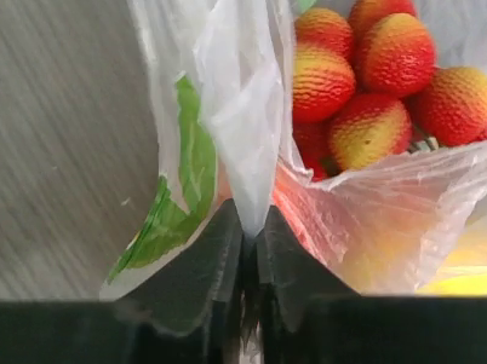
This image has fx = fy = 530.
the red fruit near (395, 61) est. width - 3.5 cm.
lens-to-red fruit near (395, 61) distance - 23.0 cm.
